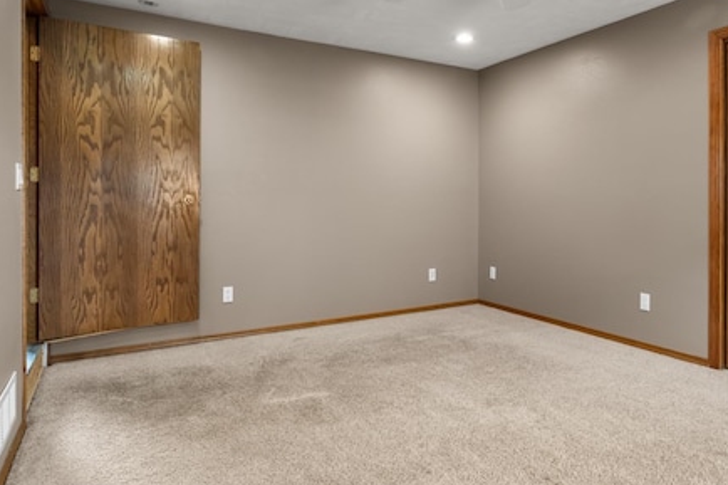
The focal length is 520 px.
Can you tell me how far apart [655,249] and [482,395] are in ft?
5.58

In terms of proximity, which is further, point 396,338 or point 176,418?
point 396,338

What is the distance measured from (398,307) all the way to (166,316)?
1.96 metres

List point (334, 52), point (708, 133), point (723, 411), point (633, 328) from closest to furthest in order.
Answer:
1. point (723, 411)
2. point (708, 133)
3. point (633, 328)
4. point (334, 52)

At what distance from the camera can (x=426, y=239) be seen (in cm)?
491

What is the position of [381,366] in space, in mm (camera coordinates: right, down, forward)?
(125, 782, 3328)

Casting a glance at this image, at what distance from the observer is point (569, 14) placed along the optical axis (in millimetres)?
3432

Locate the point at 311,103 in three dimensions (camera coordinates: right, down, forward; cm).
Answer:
(-42, -115, 432)

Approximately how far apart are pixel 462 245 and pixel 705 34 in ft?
8.97

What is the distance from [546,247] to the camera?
4301 millimetres

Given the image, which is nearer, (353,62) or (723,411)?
(723,411)

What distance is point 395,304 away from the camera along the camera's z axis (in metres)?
4.80

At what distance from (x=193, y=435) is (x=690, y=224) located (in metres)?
3.11

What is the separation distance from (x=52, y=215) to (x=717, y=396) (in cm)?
403

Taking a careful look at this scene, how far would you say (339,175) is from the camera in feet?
14.7

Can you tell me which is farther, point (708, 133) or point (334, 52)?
point (334, 52)

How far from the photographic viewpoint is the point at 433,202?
493 cm

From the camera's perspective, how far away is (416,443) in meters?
2.24

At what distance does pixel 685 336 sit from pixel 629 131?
146 centimetres

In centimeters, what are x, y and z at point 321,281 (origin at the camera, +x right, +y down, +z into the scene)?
(-34, 32, 445)

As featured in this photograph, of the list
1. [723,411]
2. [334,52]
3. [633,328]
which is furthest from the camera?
[334,52]

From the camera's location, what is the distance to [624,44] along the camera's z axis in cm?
352

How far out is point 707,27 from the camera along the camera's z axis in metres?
3.00
